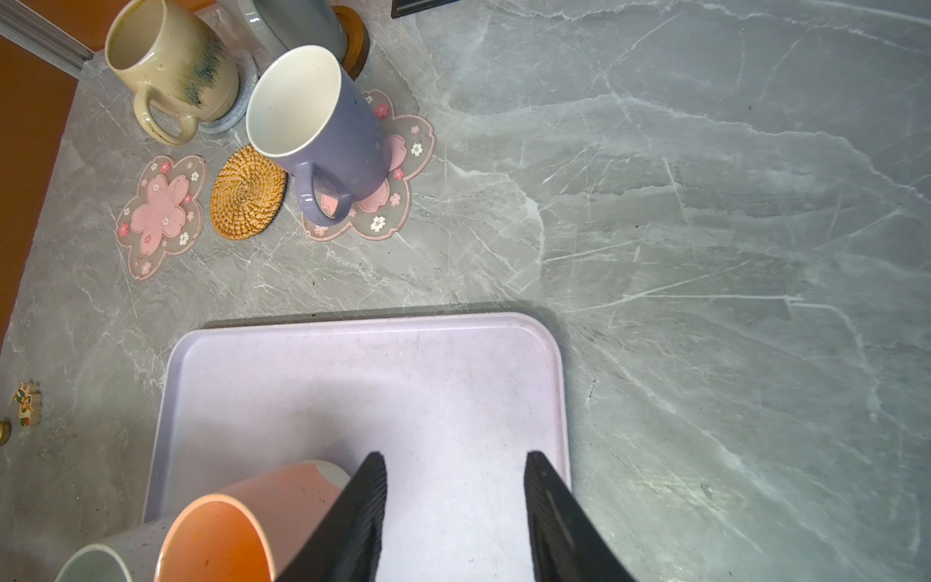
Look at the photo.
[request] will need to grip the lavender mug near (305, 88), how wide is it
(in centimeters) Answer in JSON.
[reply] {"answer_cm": 8.1}
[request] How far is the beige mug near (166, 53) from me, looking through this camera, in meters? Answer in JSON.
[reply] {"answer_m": 0.314}
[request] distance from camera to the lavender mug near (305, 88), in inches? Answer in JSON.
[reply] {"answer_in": 10.8}
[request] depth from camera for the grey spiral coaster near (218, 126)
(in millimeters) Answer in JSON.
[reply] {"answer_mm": 397}
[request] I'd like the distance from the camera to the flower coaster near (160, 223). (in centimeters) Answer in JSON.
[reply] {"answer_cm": 39.8}
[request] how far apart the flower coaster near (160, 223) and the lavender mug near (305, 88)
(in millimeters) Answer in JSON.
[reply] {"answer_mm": 279}
